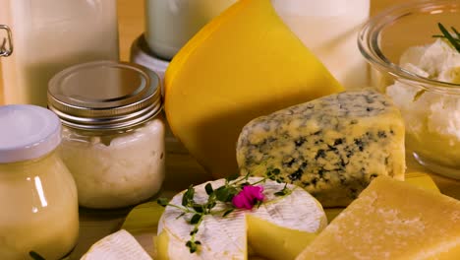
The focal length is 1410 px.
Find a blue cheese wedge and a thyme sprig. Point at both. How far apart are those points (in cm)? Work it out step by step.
Blue cheese wedge: pixel (327, 146), depth ≈ 87.9 cm
Thyme sprig: pixel (214, 199), depth ≈ 83.6 cm
Difference across the image ≈ 7.6 cm
Depth difference = 87.9 - 83.6 = 4.3 cm
Total distance = √(difference across the image² + depth difference²) = √(7.6² + 4.3²) = 8.7 cm
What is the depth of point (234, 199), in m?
0.836
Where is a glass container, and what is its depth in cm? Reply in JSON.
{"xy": [111, 132], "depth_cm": 87.2}
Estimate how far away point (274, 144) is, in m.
0.885
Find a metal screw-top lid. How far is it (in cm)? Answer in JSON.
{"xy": [105, 96], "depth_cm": 88.0}
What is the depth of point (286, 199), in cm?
84.5
